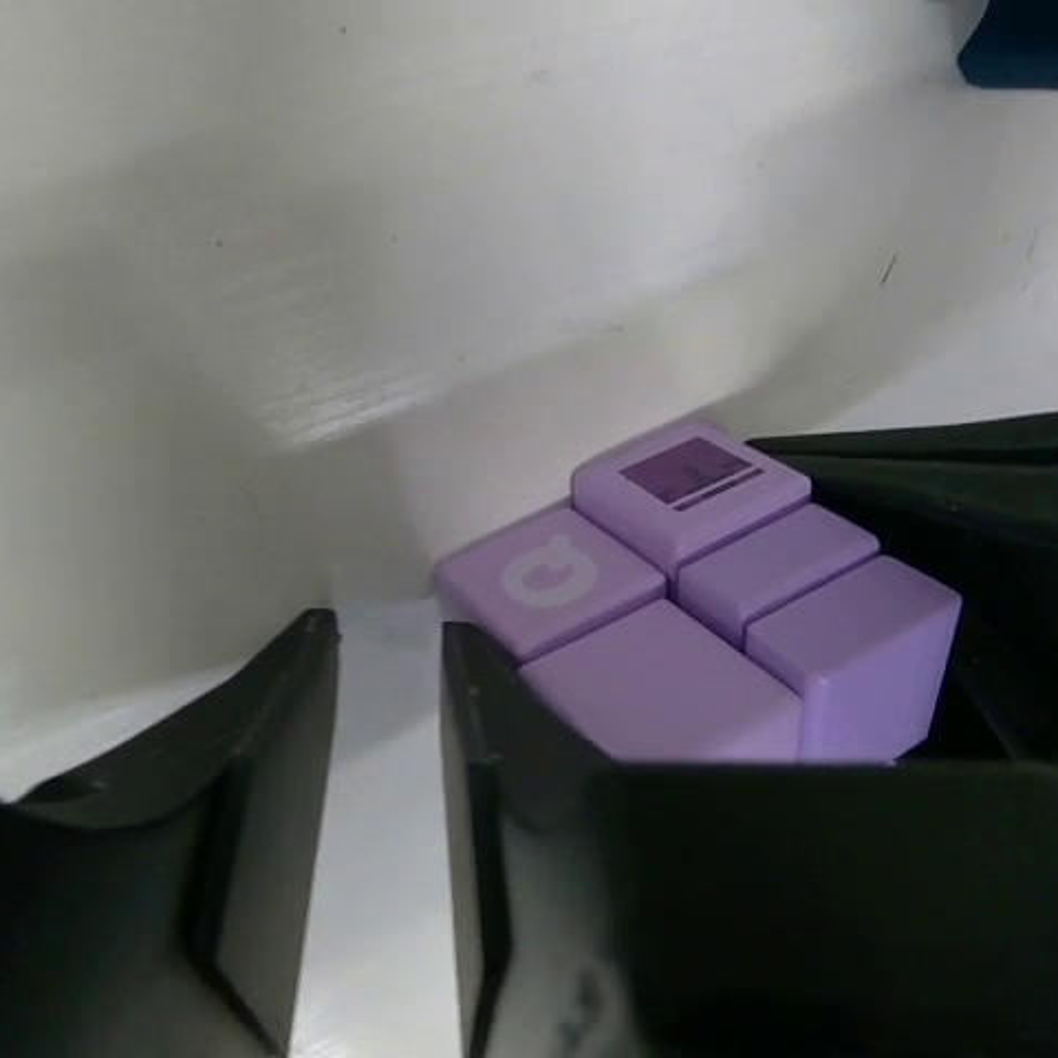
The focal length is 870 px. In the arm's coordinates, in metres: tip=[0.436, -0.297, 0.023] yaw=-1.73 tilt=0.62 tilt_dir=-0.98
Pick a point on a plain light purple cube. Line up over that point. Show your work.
Plain light purple cube: pixel (860, 644)
Spot straight below the gripper: (366, 616)
Gap right in the picture ≈ 0.050 m
Gap up in the picture ≈ 0.014 m (measured in the arm's xy plane; from this camera angle, the point appears below the landing spot)
Picture right, in the arm's axes = (cos(yaw), sin(yaw)) = (cos(-1.73), sin(-1.73)) = (-0.159, -0.987)
Picture up, in the arm's axes = (-sin(yaw), cos(yaw)) = (0.987, -0.159)
Move = gap right × picture right + gap up × picture up = 0.050 × (-0.159, -0.987) + 0.014 × (0.987, -0.159) = (0.006, -0.052) m
New position = tip + move = (0.436, -0.297) + (0.006, -0.052) = (0.442, -0.349) m
Distance to move = √(0.006² + (-0.052)²) = 0.052 m
Already lined up (within 0.02 m)? 0.052 ≥ 0.02, so no
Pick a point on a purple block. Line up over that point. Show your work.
Purple block: pixel (552, 578)
Spot straight below the gripper: (366, 616)
Gap right in the picture ≈ 0.026 m
Gap up in the picture ≈ 0.010 m
Picture right, in the arm's axes = (cos(yaw), sin(yaw)) = (cos(-1.73), sin(-1.73)) = (-0.159, -0.987)
Picture up, in the arm's axes = (-sin(yaw), cos(yaw)) = (0.987, -0.159)
Move = gap right × picture right + gap up × picture up = 0.026 × (-0.159, -0.987) + 0.010 × (0.987, -0.159) = (0.006, -0.027) m
New position = tip + move = (0.436, -0.297) + (0.006, -0.027) = (0.442, -0.324) m
Distance to move = √(0.006² + (-0.027)²) = 0.028 m
Already lined up (within 0.02 m)? 0.028 ≥ 0.02, so no
